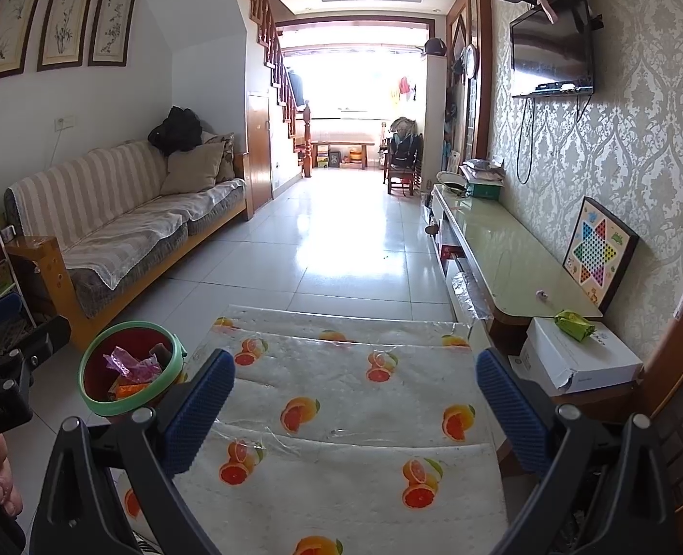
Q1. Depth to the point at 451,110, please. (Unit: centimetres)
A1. 268 centimetres.

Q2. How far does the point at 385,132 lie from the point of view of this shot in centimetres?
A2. 443 centimetres.

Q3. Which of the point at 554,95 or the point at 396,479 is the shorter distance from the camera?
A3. The point at 396,479.

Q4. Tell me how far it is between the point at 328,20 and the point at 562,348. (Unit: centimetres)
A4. 415 centimetres.

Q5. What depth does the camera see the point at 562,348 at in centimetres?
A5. 55 centimetres.

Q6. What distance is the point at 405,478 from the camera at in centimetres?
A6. 32 centimetres.

